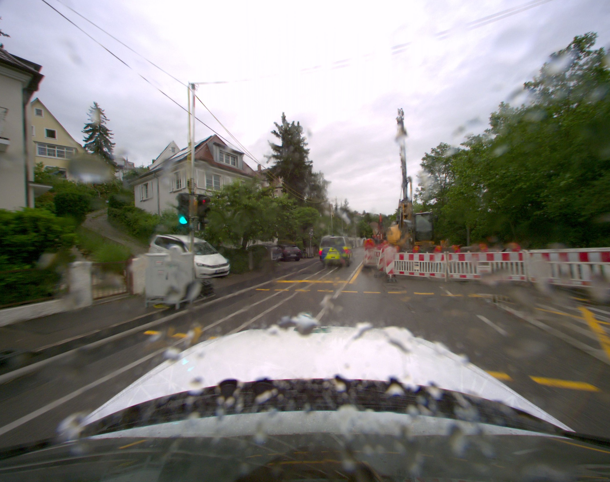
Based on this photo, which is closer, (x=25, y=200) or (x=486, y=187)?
(x=25, y=200)

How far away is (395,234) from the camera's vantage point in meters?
13.7

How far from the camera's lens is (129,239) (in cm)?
1600

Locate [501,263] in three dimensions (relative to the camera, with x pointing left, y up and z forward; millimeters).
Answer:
(-10034, -1250, 11890)

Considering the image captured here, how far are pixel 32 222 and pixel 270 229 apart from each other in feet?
30.0

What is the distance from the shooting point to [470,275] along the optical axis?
8.01m

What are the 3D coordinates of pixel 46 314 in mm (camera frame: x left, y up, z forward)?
(5685, -1583, 4928)

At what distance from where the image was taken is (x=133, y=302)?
656 cm

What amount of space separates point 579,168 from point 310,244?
19404mm

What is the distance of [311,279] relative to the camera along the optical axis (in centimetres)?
985

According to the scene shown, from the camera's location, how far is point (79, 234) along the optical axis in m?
5.77

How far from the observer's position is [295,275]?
11160 mm

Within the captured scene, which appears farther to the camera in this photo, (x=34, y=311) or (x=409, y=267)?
(x=409, y=267)

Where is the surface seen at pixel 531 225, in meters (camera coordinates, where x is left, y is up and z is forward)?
(-12.48, 0.78, 12.83)

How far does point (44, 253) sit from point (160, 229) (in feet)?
32.9

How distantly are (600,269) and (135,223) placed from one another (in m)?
24.7

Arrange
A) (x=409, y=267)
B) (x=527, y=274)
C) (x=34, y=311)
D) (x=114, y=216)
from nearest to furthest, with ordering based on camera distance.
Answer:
(x=34, y=311), (x=527, y=274), (x=409, y=267), (x=114, y=216)

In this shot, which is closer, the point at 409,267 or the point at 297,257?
the point at 409,267

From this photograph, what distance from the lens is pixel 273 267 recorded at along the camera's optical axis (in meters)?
14.9

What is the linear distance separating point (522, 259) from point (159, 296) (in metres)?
10.6

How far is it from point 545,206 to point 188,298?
52.4ft

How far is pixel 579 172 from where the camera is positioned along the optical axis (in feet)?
31.4

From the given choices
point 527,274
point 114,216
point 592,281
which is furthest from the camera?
point 114,216
